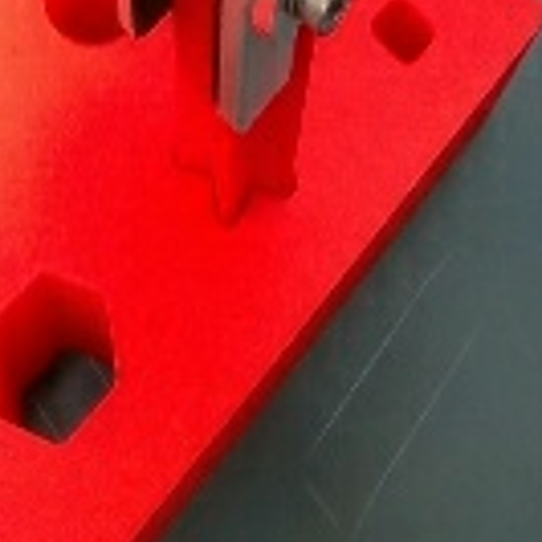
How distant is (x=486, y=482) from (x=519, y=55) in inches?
4.31

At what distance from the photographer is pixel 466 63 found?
220 mm

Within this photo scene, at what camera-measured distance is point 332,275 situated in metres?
0.189

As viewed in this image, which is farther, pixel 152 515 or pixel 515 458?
pixel 515 458

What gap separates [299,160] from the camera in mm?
198

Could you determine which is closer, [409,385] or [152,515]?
[152,515]

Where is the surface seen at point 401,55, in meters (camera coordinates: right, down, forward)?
(0.047, -0.059, 0.236)

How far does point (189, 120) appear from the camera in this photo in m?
0.173

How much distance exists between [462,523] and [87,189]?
0.476 feet

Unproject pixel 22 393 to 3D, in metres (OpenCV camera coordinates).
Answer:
(-0.083, 0.031, 0.207)

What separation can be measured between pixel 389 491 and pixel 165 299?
0.308ft

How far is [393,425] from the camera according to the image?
0.754 ft

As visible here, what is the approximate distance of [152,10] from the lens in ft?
0.488

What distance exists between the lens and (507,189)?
0.875ft

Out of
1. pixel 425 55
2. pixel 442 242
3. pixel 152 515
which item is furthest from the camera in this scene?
pixel 442 242

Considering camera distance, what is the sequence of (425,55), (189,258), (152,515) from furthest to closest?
(425,55)
(189,258)
(152,515)

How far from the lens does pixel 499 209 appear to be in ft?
0.863

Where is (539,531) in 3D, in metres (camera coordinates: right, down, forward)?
(0.085, 0.062, 0.229)

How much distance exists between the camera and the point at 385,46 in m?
0.236

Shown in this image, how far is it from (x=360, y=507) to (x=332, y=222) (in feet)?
0.241

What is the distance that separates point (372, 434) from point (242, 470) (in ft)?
0.150

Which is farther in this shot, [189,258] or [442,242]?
[442,242]

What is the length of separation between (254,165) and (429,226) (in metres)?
0.098
